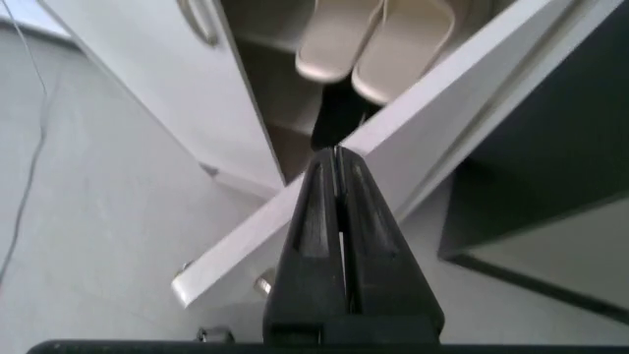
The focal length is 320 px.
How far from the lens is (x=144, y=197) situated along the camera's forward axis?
1.02 metres

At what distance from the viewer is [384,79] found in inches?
15.45

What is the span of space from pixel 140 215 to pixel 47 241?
0.33m

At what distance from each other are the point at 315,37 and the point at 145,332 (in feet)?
3.16

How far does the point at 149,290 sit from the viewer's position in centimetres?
96.4

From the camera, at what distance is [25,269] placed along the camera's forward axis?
1.02 metres

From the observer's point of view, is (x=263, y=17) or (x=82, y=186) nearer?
(x=263, y=17)

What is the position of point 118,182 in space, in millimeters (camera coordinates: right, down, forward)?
(-633, 21, 1046)

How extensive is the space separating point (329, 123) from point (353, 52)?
22.6cm

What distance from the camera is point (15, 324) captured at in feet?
3.20

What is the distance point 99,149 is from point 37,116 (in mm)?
309

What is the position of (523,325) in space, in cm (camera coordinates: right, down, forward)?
(58.1, 41.2, 86.9)

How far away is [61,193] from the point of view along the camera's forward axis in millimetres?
1067

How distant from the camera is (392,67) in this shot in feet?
1.29

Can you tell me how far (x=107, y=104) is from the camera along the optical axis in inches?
44.73

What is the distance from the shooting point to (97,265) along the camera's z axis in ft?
3.27

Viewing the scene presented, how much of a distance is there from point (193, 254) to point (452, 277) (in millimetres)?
774

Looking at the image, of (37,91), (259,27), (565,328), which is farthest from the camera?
(37,91)

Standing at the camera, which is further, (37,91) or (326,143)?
(37,91)

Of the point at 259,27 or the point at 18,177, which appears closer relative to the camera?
the point at 259,27

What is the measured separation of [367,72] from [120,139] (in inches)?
39.43

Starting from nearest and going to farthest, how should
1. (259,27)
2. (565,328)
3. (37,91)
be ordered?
(259,27) → (565,328) → (37,91)

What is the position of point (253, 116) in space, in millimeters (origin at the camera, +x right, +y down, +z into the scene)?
(-96, -97, 527)
